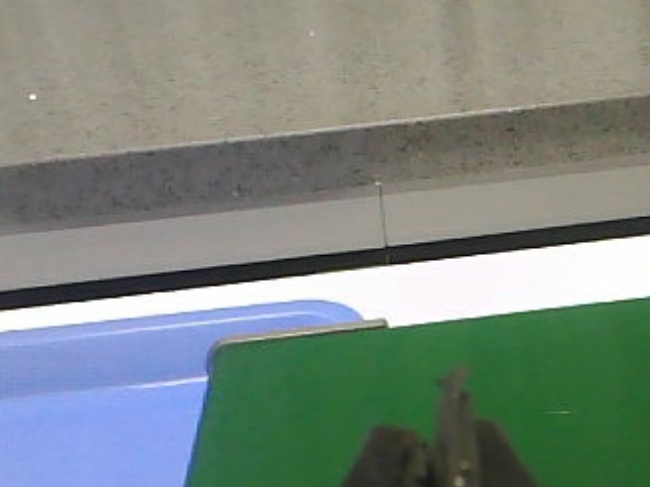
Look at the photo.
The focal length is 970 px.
please estimate depth for point (547, 38)
Give it in meters. Leave out the unit. 0.675
Depth check: is point (527, 456) in front of point (231, 330) from the camera's point of view? (Y/N) Y
distance from point (231, 330) to point (527, 456), in meters? Leave out the unit. 0.221
Compute the depth of point (370, 313) in camera coordinates. Give it in meters. Leave out the unit. 0.573
For this image, determine the depth of point (643, 191). Give it in meters. Leave out the unit. 0.587
